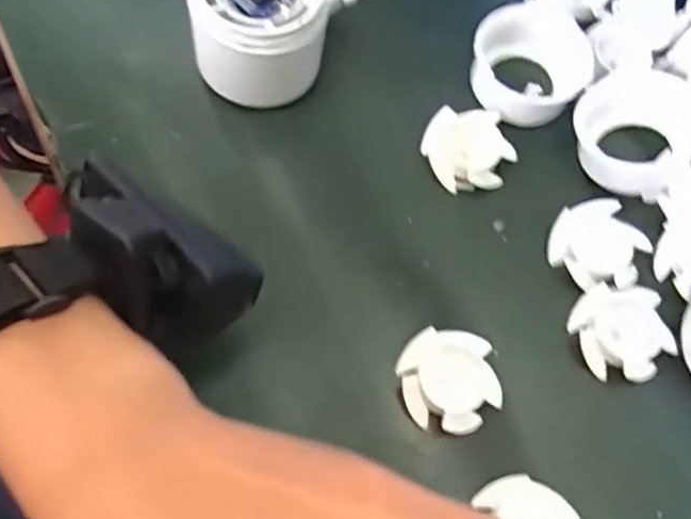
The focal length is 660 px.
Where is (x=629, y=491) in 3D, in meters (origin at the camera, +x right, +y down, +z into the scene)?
(0.123, 0.101, 0.283)

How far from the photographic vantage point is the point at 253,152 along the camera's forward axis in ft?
1.028

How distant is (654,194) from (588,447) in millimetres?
120

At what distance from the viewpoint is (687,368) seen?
277 millimetres

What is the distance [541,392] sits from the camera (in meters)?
0.293

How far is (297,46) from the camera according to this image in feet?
0.912

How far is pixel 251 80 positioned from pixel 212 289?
0.121 m

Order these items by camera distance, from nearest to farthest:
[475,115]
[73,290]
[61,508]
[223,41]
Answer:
[61,508] → [73,290] → [223,41] → [475,115]

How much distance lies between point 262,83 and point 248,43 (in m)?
0.024

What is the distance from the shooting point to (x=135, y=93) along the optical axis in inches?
12.48

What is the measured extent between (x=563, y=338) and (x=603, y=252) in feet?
0.137

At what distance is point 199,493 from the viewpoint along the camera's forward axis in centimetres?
15.9

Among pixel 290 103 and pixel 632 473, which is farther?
pixel 290 103

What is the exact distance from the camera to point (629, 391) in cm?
28.5

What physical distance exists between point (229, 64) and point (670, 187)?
0.677ft

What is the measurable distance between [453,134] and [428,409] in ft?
0.429

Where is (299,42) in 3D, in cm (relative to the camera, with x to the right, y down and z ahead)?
(-1.9, -9.1, 27.7)

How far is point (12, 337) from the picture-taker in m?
0.178

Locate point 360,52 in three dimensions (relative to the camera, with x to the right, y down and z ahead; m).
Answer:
(0.007, -0.100, 0.319)

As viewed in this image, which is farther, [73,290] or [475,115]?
[475,115]

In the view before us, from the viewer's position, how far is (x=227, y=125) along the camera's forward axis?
0.314 m

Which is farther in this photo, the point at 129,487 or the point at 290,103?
the point at 290,103

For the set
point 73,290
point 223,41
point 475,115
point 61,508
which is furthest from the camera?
point 475,115
